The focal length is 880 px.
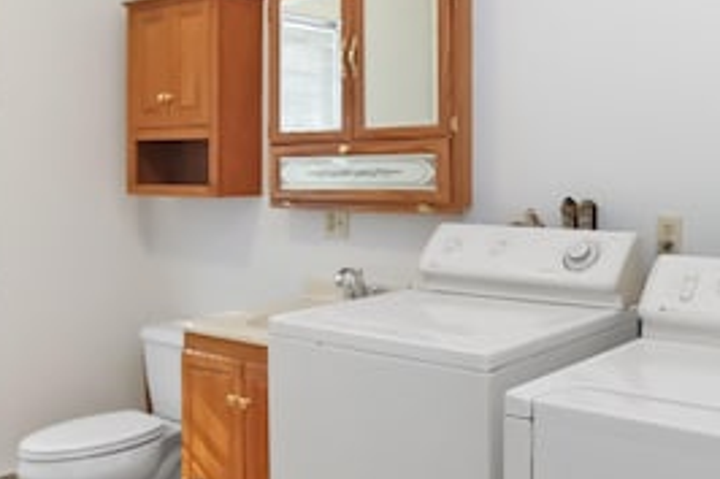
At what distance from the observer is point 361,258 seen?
2999 mm

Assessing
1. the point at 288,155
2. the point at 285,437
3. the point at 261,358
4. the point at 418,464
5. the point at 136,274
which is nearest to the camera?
the point at 418,464

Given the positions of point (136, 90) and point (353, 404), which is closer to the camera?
point (353, 404)

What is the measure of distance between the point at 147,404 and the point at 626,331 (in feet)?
7.67

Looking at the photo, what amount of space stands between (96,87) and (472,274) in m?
1.97

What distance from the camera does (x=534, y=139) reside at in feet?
8.17

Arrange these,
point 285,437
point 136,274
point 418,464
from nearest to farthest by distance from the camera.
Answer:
point 418,464 < point 285,437 < point 136,274

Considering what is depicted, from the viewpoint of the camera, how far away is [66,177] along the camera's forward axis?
11.8 feet

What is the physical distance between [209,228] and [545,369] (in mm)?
2077

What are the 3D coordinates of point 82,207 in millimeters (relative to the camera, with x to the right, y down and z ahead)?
(-1057, -115, 3641)

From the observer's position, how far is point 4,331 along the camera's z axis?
3.42 m

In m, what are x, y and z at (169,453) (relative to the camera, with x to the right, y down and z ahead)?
(-0.68, 0.79, 3.29)

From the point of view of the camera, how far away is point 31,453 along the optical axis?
298 cm

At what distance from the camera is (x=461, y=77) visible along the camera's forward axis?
2601 millimetres

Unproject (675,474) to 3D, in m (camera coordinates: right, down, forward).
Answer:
(0.48, 0.36, 1.26)

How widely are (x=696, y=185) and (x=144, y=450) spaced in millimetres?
2043

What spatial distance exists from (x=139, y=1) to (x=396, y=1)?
1.24m

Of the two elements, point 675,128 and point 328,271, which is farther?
point 328,271

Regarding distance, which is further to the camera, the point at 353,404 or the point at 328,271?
the point at 328,271

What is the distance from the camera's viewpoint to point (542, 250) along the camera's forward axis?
2236 millimetres

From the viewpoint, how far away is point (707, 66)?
6.95ft

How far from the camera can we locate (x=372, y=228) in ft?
9.72

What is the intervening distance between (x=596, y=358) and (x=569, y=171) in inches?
32.0
